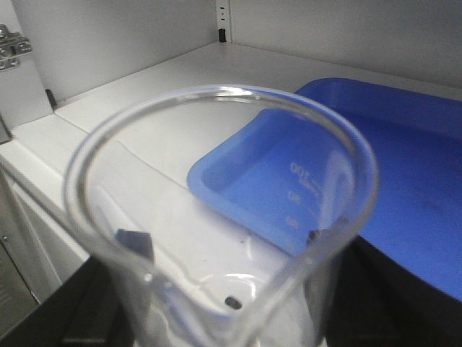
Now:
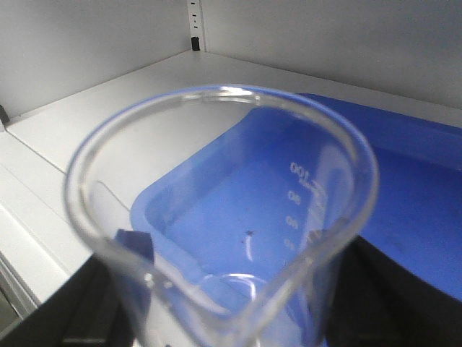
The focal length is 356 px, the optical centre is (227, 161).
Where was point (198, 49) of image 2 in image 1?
[224, 40]
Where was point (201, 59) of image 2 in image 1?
[227, 50]
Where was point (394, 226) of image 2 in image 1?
[432, 193]
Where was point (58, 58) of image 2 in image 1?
[99, 47]
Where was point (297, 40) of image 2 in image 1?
[323, 31]
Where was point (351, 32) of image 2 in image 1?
[378, 22]
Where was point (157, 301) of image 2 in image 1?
moved
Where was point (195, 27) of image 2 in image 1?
[223, 19]
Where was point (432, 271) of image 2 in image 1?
out of view
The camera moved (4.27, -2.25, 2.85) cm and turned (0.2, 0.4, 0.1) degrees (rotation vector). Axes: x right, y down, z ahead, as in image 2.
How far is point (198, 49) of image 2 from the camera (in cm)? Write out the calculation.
Match in image 1: (224, 40)
Lens distortion: small
With the camera's turn undone = (224, 40) rotated by (-0.2, -0.4, -0.1) degrees = (221, 41)
Parallax in x = 221 - 198 = 23 px
Pixels from centre = 221 - 227 = -6 px
Depth = (focal length * move right - pixels from centre * move ahead) / parallax = (356 * 4.27 - (-6) * 2.85) / 23 = (1520.12 - (-17.1)) / 23 = 1537.22 / 23 = 66.8 cm
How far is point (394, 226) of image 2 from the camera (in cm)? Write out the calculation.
Match in image 1: (432, 193)
Lens distortion: small
With the camera's turn undone = (432, 193) rotated by (-0.2, -0.4, -0.1) degrees = (429, 194)
Parallax in x = 429 - 394 = 35 px
Pixels from centre = 429 - 227 = 202 px
Depth = (focal length * move right - pixels from centre * move ahead) / parallax = (356 * 4.27 - 202 * 2.85) / 35 = (1520.12 - 575.7) / 35 = 944.42 / 35 = 27.0 cm
